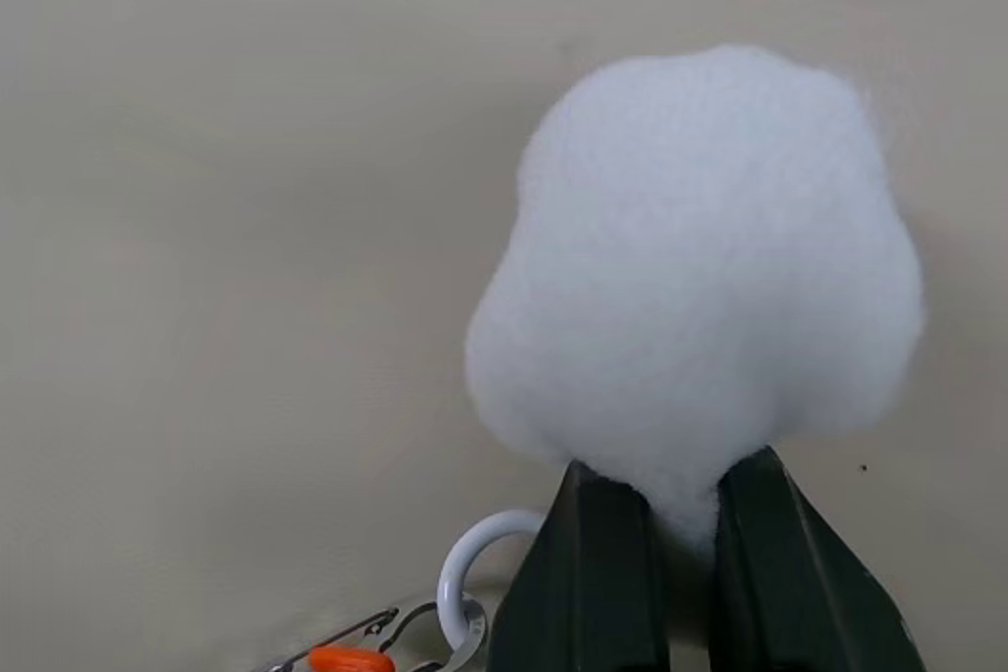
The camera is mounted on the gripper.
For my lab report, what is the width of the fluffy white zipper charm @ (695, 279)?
~43 millimetres
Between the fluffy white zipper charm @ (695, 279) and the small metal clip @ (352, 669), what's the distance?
~66 millimetres
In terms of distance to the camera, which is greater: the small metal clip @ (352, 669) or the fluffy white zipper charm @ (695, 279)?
The small metal clip
